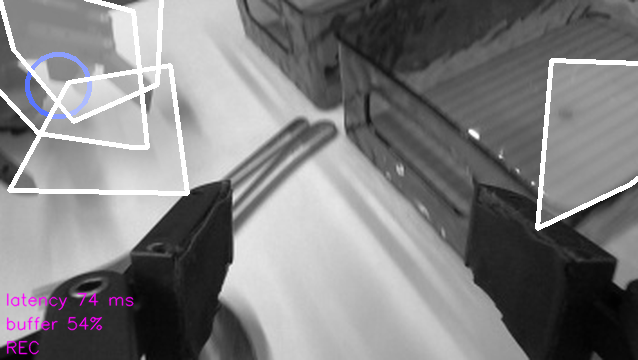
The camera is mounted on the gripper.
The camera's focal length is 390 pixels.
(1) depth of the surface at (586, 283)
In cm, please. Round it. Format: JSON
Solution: {"answer_cm": 7}
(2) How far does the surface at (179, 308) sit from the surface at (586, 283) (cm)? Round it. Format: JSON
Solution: {"answer_cm": 7}
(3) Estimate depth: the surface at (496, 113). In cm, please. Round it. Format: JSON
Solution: {"answer_cm": 27}
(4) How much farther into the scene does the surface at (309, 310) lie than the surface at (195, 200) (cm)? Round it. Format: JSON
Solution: {"answer_cm": 11}
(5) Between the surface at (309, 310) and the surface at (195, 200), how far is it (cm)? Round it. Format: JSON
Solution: {"answer_cm": 13}
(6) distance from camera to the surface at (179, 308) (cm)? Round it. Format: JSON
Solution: {"answer_cm": 7}
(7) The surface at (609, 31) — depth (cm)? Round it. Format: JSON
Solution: {"answer_cm": 32}
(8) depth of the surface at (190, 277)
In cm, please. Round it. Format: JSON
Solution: {"answer_cm": 7}
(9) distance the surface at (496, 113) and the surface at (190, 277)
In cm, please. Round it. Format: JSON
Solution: {"answer_cm": 25}
